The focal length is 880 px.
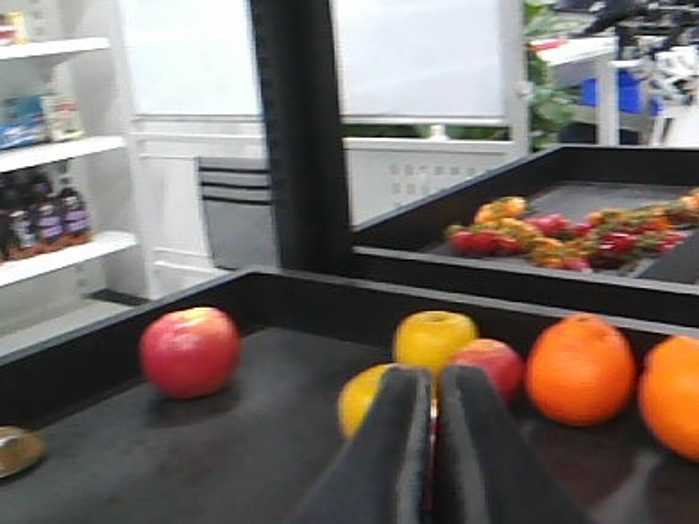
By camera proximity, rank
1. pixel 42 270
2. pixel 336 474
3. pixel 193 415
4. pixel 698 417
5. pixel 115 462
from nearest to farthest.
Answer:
pixel 336 474
pixel 698 417
pixel 115 462
pixel 193 415
pixel 42 270

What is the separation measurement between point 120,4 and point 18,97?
2.290 ft

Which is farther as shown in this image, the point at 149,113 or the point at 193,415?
the point at 149,113

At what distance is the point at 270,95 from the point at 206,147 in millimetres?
1265

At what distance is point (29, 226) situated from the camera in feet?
8.656

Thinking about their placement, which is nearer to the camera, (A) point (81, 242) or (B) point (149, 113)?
(B) point (149, 113)

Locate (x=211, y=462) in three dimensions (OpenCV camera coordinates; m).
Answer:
(-0.117, 0.172, 0.793)

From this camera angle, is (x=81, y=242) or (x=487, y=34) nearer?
(x=487, y=34)

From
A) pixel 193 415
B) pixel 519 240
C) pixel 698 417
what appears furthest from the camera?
pixel 519 240

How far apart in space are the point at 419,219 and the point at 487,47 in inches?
18.39

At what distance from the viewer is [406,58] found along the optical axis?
1.771 metres

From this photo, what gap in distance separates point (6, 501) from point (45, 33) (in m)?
2.508

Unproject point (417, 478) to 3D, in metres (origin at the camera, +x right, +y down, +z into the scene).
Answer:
(0.007, 0.021, 0.089)

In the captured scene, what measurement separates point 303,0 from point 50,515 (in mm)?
605

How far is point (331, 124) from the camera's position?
107.6 centimetres

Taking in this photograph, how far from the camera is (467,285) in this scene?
1027mm

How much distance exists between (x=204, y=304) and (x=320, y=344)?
0.468ft

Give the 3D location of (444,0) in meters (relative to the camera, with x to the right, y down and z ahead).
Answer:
(0.179, -0.501, 1.666)

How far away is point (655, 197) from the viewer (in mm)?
1493

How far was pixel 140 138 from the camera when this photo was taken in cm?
244.6

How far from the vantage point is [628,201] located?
1489 millimetres

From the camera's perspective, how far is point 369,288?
99.2 cm

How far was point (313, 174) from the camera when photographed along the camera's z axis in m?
1.083
